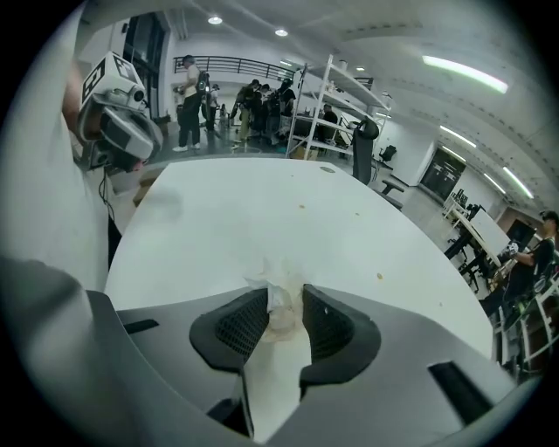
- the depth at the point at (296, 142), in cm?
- Approx. 232.5 cm.
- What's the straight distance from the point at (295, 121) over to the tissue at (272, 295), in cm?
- Approx. 287.7 cm.
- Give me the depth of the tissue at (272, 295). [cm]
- Approx. 10.2 cm.
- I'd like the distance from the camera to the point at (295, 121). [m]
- Approx. 2.163 m.
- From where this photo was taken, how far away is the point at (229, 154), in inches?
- Approx. 82.3 in.
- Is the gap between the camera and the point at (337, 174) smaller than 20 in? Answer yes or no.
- Yes.
